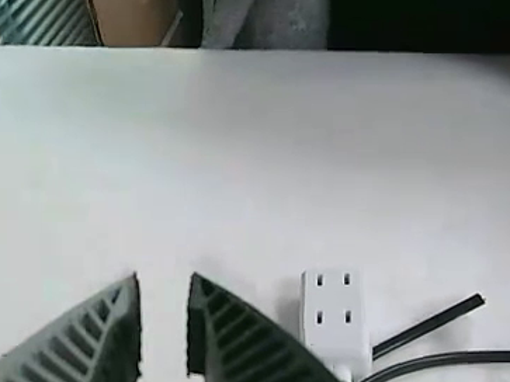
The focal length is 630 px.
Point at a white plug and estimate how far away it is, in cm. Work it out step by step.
Pixel: (333, 316)
Endpoints: (300, 331), (366, 322)
Apparent span = sqrt((366 - 300)^2 + (331 - 322)^2) = 67 px
Physical span ≈ 2.8 cm
Depth = focal length * physical span / apparent span = 630 * 2.8 / 67 = 26.3 cm
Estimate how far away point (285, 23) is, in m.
0.51
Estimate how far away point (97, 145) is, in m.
0.43
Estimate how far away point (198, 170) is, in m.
0.40
